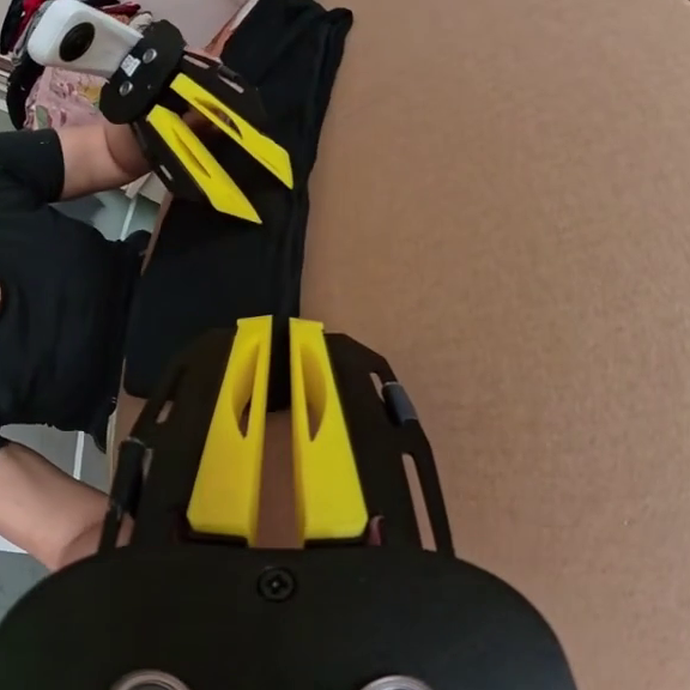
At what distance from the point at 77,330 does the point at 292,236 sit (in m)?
0.771

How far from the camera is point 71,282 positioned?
2.470 feet

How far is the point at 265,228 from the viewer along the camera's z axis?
0.509 metres

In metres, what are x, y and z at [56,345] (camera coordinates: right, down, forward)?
(-0.805, 0.010, 0.717)

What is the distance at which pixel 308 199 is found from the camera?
0.505 m

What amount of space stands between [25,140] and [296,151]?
947mm

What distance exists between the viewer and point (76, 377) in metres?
0.789

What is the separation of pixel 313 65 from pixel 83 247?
2.826 ft

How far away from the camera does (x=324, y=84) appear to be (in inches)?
21.30

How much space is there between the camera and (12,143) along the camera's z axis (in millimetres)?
562

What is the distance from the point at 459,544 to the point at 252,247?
1.605ft

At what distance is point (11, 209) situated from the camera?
589mm

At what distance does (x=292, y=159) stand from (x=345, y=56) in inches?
11.58

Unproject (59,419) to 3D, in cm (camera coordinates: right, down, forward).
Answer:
(-89.1, 25.7, 79.6)

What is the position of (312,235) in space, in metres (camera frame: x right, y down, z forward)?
(-0.045, -0.163, 0.484)

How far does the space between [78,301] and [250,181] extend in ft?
2.205

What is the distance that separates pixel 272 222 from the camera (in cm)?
50.2

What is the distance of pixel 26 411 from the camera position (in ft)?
2.199
